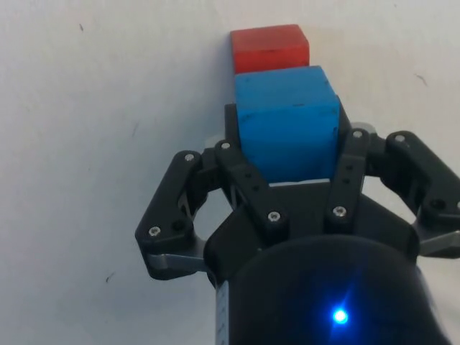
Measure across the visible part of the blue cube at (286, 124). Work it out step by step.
Actual size ≈ 4.3 cm
Edge pixels: (239, 130), (338, 119)
Size in the image = √((338 - 239)² + (130 - 119)²) = 100 px
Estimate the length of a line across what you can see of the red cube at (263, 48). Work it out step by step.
Actual size ≈ 4.6 cm
Edge pixels: (233, 52), (308, 44)
Size in the image = √((308 - 233)² + (52 - 44)²) = 75 px
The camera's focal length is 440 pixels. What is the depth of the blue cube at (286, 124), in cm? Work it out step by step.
Distance = focal length · actual size / size in the image = 440 · 4.3 / 100 = 18.9 cm
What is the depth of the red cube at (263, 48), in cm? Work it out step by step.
Distance = focal length · actual size / size in the image = 440 · 4.6 / 75 = 27.0 cm
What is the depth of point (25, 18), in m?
0.307
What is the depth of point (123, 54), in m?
0.322
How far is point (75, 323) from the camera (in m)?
0.483
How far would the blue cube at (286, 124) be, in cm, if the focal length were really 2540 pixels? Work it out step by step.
Distance = focal length · actual size / size in the image = 2540 · 4.3 / 100 = 109.2 cm
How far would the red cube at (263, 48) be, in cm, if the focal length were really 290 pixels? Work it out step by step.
Distance = focal length · actual size / size in the image = 290 · 4.6 / 75 = 17.8 cm
